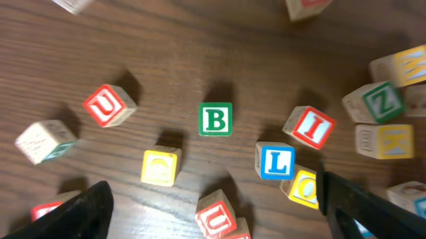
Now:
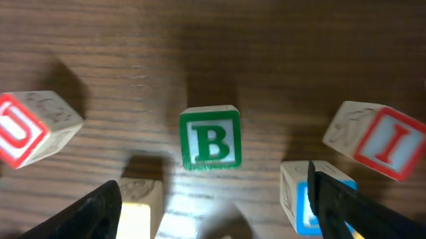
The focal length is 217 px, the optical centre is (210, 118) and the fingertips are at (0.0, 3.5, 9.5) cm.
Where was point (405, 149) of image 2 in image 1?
[321, 131]
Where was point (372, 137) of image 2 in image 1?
[303, 123]
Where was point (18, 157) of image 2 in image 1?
[105, 120]
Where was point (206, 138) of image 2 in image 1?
[213, 117]
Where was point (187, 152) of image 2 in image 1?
[201, 125]
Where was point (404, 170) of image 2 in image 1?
[320, 142]
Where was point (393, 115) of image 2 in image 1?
[314, 111]
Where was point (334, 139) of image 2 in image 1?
[287, 127]
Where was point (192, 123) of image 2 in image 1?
[206, 108]
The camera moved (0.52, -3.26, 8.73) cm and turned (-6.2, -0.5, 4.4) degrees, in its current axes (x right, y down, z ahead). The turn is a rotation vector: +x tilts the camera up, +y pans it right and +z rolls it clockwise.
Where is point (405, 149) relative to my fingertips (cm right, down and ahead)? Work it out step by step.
Match in image 1: (321, 131)
Lens distortion: small
With the camera's turn undone = (321, 131) rotated by (6.2, 0.5, -4.4) degrees = (323, 99)
Shift in x = 323 - 405 = -82 px
Pixels from centre = 323 - 210 = 113 px
Depth = (focal length * move right - pixels from centre * move ahead) / shift = (217 * 0.52 - 113 * 8.73) / (-82) = (112.84 - 986.49) / (-82) = -873.65 / (-82) = 10.7 cm
Right of the camera: about 9.8 cm
Down from the camera: about 1.5 cm
Offset = (right, down, depth) - fingertips = (9.8, 1.5, 10.7) - (0.0, 3.5, 9.5) = (9.8, -2.0, 1.2) cm
Would the fingertips close on that exact spot? no
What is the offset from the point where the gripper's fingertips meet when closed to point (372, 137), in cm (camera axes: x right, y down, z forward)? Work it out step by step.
Match in image 1: (303, 123)
Lens distortion: small
With the camera's turn undone = (303, 123) rotated by (6.2, 0.5, -4.4) degrees = (305, 92)
Shift in x = 305 - 372 = -67 px
Pixels from centre = 305 - 210 = 95 px
Depth = (focal length * move right - pixels from centre * move ahead) / shift = (217 * 0.52 - 95 * 8.73) / (-67) = (112.84 - 829.35) / (-67) = -716.51 / (-67) = 10.7 cm
Right of the camera = (x - centre x) * depth / focal length = (372 - 210) * 10.7 / 217 = 8.0 cm
Down from the camera = (y - centre y) * depth / focal length = (137 - 118) * 10.7 / 217 = 0.9 cm
Offset = (right, down, depth) - fingertips = (8.0, 0.9, 10.7) - (0.0, 3.5, 9.5) = (8.0, -2.6, 1.2) cm
Would the fingertips close on that exact spot? no
